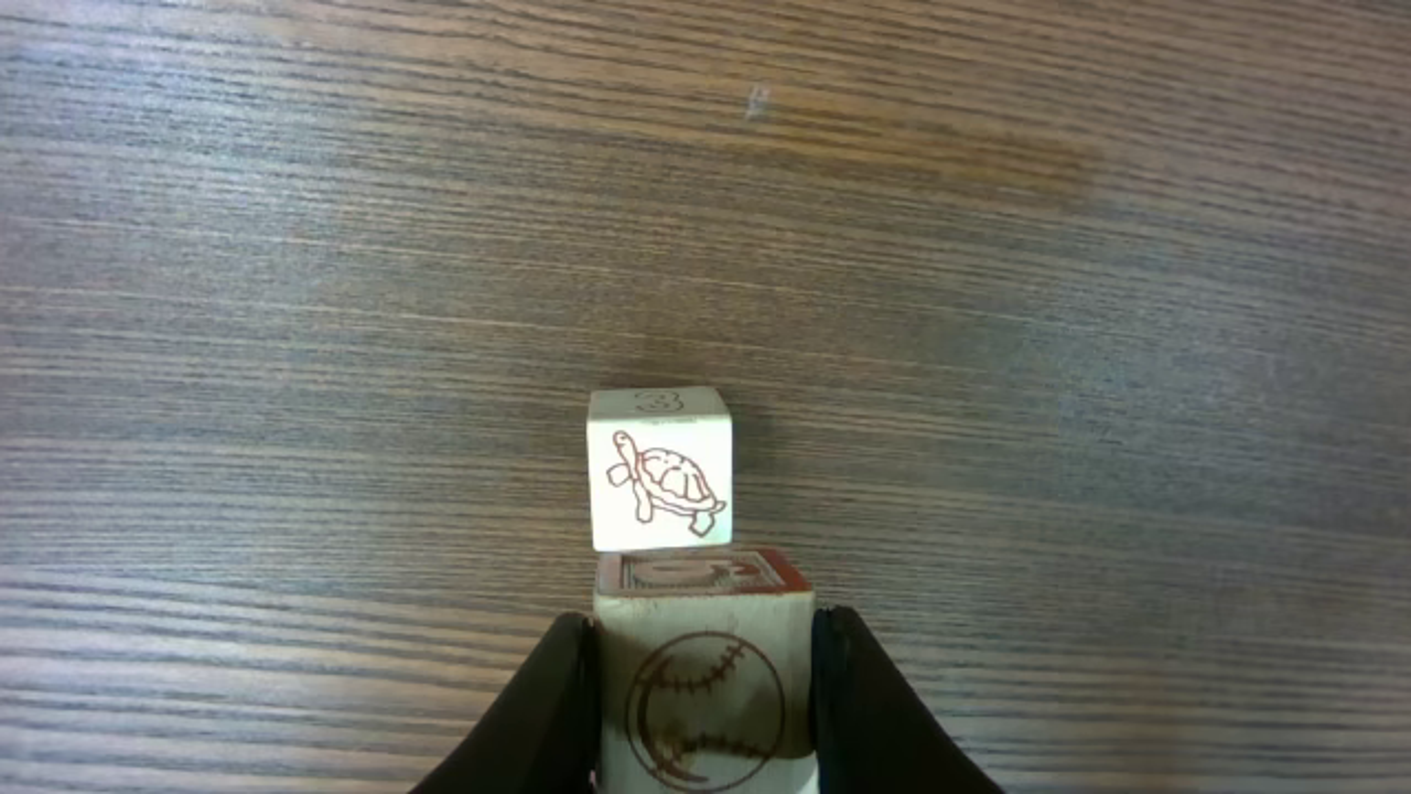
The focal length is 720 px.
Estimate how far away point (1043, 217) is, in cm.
17.7
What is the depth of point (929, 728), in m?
0.063
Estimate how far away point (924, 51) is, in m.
0.165
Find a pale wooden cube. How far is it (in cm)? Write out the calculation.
Position in the image: (658, 428)
Edges: (589, 472), (730, 464)
Apparent size = √((730 - 589)² + (472 - 464)²) = 141 px
Actual size ≈ 2.9 cm
Depth = focal length · actual size / apparent size = 720 · 2.9 / 141 = 14.8 cm
